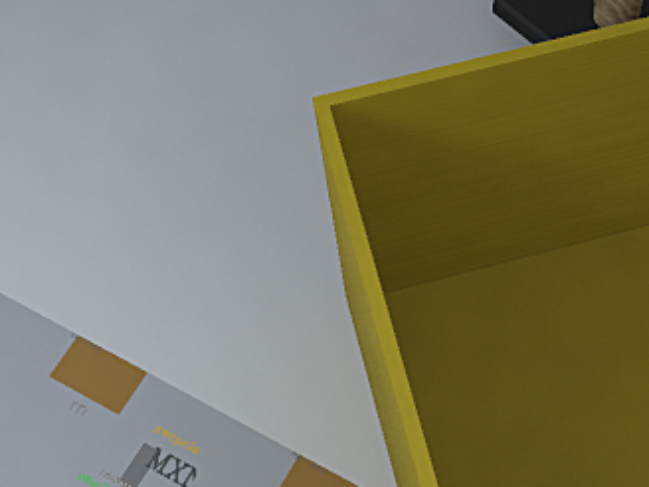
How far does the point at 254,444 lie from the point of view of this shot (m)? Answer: 0.570 metres
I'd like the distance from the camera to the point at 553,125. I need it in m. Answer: 0.492 metres
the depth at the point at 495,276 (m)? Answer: 0.593 metres
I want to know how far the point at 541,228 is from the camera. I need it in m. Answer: 0.572 metres
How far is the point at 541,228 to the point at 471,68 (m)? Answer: 0.145 metres
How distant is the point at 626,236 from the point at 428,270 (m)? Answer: 0.096 metres
